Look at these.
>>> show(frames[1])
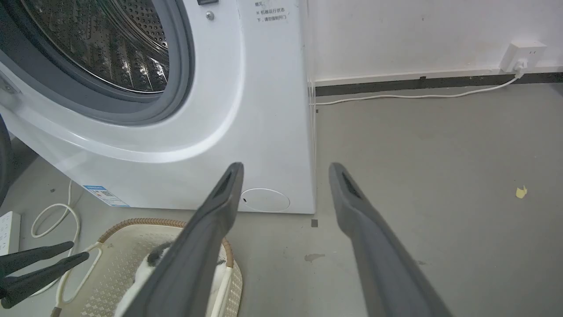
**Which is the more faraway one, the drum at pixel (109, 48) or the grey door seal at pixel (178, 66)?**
the drum

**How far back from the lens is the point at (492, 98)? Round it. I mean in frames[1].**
0.70 metres

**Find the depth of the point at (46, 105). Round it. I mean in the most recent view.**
0.39 metres

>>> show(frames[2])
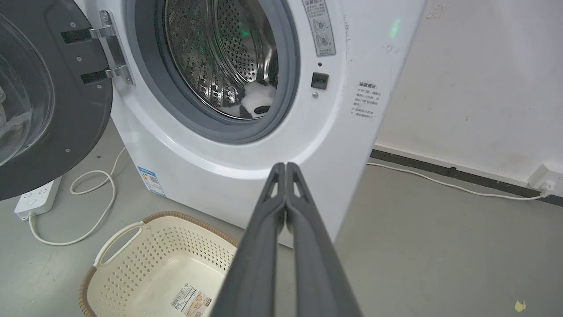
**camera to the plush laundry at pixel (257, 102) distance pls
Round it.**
0.56 metres

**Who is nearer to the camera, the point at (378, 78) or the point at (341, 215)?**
the point at (378, 78)

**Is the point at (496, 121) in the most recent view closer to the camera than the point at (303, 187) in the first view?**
no

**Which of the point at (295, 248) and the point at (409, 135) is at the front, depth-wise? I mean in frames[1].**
the point at (295, 248)

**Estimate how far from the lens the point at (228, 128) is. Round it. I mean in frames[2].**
0.48 metres

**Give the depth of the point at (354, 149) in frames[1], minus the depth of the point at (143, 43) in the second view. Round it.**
0.26 metres

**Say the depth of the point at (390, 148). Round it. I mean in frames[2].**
0.85 metres

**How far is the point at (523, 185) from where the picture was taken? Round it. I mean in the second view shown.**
0.73 metres

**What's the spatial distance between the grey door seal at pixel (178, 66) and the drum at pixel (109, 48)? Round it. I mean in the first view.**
0.35 metres

